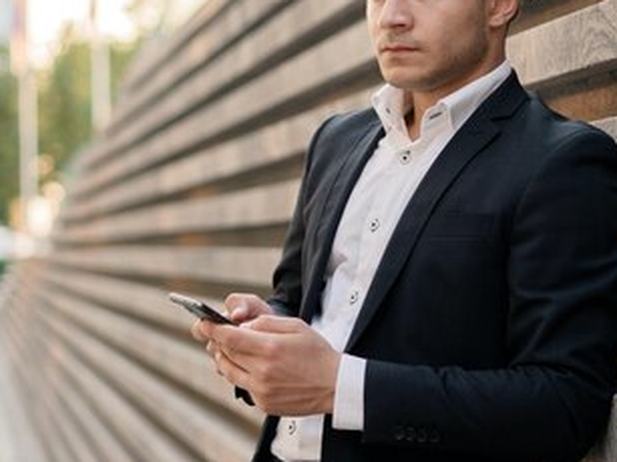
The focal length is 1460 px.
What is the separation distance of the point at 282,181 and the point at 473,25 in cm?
270

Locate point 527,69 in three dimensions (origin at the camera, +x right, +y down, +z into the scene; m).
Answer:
(0.42, -0.31, 2.77)

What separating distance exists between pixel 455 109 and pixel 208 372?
10.1 ft

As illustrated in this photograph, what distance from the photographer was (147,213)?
7.79 metres

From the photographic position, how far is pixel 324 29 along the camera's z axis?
4430 millimetres

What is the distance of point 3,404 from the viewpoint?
1198cm

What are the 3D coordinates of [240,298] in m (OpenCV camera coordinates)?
(-0.10, 0.10, 2.24)

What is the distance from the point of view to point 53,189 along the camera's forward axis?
49.8 m

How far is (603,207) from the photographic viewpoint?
202 cm

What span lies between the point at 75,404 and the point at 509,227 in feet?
23.6

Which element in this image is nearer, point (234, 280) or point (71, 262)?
point (234, 280)

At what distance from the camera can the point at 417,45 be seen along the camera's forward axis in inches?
88.8

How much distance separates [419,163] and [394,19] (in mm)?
227

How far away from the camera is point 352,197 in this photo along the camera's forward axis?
2.40 meters

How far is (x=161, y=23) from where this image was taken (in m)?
9.57

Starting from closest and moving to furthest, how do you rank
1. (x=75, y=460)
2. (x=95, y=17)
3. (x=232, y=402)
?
(x=232, y=402) < (x=75, y=460) < (x=95, y=17)

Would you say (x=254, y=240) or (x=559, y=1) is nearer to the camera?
(x=559, y=1)

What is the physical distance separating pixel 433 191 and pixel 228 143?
12.0 ft

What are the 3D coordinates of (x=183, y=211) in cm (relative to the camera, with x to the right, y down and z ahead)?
(-56, -9, 651)

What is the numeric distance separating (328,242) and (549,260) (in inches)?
20.5

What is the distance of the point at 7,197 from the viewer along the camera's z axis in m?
50.5

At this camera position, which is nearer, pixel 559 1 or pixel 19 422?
pixel 559 1

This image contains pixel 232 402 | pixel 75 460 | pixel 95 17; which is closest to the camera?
pixel 232 402
